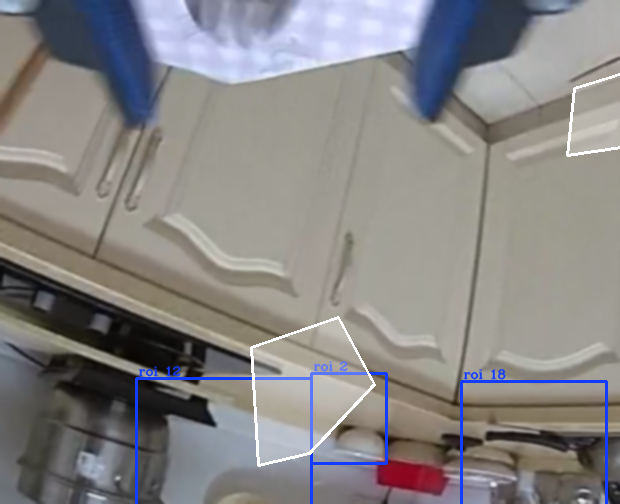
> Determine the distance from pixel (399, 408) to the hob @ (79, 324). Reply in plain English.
The actual distance between pixel (399, 408) and the hob @ (79, 324) is close to 67.1 centimeters.
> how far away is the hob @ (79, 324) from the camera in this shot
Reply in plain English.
The range from the camera to the hob @ (79, 324) is 89.0 centimeters.
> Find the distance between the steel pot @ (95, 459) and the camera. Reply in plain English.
The photo places the steel pot @ (95, 459) at a depth of 94.2 centimeters.
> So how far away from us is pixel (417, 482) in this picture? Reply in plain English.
The camera is separated from pixel (417, 482) by 164.2 centimeters.
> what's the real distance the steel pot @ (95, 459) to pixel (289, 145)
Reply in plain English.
The distance of the steel pot @ (95, 459) from pixel (289, 145) is about 66.2 centimeters.
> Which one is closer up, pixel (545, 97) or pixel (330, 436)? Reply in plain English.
Of pixel (330, 436) and pixel (545, 97), the one nearer the lens is pixel (545, 97).
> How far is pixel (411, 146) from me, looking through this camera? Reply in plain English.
Pixel (411, 146) is at a depth of 127.5 centimeters.
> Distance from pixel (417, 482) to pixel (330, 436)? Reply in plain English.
The Euclidean distance from pixel (330, 436) to pixel (417, 482) measures 29.9 centimeters.
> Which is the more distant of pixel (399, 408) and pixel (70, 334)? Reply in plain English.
Of pixel (399, 408) and pixel (70, 334), the one with the larger depth is pixel (399, 408).
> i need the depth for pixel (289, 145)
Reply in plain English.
Pixel (289, 145) sits 105.7 centimeters from the camera.
